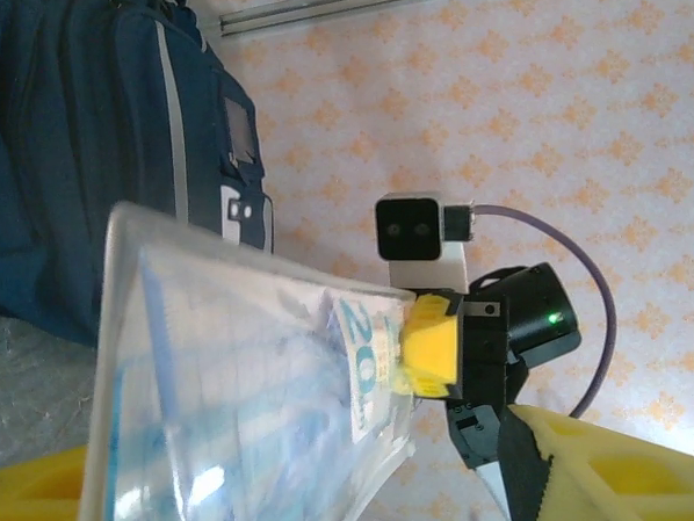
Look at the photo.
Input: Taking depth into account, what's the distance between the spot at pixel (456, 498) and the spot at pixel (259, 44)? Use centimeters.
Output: 88.4
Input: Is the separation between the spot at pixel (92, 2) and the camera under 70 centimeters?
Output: Yes.
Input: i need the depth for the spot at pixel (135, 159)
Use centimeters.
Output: 32.6
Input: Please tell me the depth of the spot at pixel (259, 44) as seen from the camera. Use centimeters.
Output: 85.9
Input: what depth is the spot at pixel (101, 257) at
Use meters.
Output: 0.304
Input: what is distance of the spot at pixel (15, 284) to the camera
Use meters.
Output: 0.281
